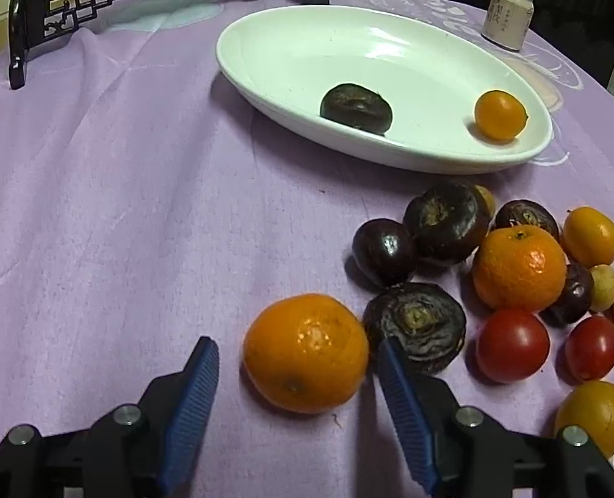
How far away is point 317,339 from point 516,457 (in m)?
0.06

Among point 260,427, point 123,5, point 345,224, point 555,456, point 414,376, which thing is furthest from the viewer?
point 123,5

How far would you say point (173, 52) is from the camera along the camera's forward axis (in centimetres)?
29.8

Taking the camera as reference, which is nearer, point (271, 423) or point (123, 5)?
point (271, 423)

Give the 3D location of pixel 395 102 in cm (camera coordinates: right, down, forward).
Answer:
(6.5, -10.6, 25.4)

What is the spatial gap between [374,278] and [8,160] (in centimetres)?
24.6

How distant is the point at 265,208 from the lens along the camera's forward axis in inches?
7.10

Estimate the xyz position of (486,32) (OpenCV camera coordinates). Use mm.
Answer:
(262, -313, 432)

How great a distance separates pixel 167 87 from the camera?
0.25m

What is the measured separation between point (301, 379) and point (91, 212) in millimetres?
137

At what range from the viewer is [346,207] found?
0.19 metres

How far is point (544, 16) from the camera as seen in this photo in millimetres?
1259

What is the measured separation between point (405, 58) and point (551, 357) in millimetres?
286

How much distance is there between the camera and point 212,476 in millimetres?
106

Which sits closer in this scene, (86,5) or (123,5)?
(86,5)

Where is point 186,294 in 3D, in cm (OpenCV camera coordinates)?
(-4.9, 1.8, 14.7)

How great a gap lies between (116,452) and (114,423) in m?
0.01

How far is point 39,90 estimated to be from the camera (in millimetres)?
258

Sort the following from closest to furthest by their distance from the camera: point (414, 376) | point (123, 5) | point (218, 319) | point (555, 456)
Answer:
1. point (555, 456)
2. point (414, 376)
3. point (218, 319)
4. point (123, 5)

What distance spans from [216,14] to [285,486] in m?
0.46

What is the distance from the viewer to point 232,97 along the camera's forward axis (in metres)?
0.24

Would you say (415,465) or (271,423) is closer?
(415,465)

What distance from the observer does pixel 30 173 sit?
183 millimetres
